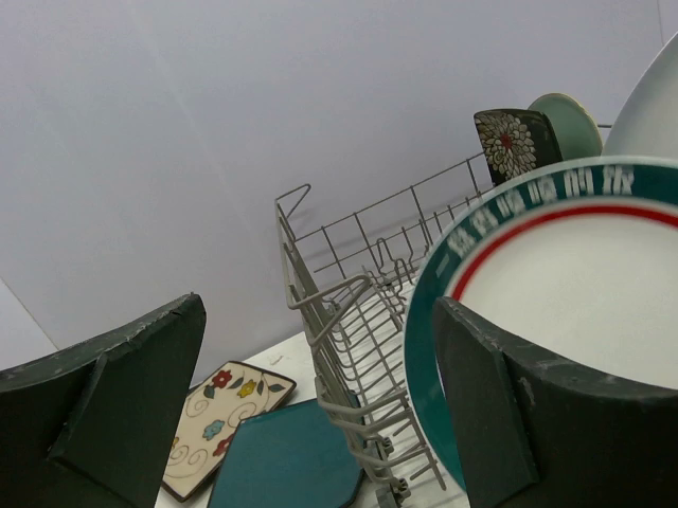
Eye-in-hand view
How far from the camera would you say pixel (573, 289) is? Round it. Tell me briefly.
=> The camera is 9 inches from pixel (573, 289).
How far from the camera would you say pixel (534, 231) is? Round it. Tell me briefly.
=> The camera is 10 inches from pixel (534, 231).
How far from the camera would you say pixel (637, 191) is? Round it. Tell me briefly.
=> The camera is 8 inches from pixel (637, 191).
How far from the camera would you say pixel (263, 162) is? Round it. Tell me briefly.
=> The camera is 27 inches from pixel (263, 162).
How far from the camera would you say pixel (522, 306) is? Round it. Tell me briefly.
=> The camera is 9 inches from pixel (522, 306).
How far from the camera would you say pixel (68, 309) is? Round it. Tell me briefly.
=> The camera is 27 inches from pixel (68, 309).
